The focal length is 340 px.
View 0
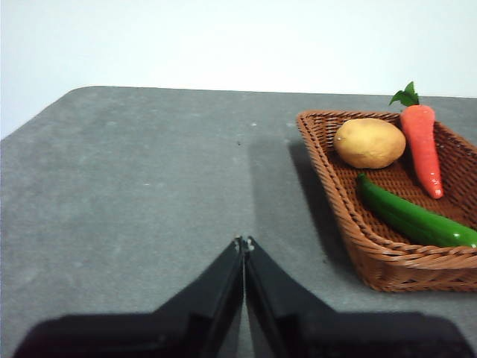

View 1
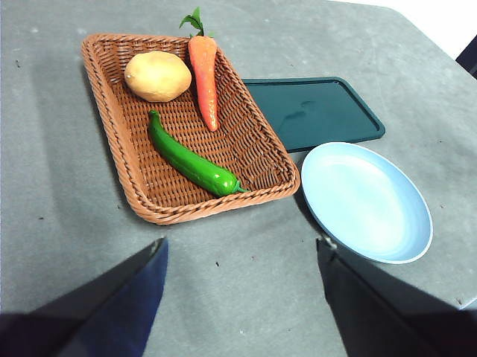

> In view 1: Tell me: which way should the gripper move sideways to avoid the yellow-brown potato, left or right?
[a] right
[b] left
a
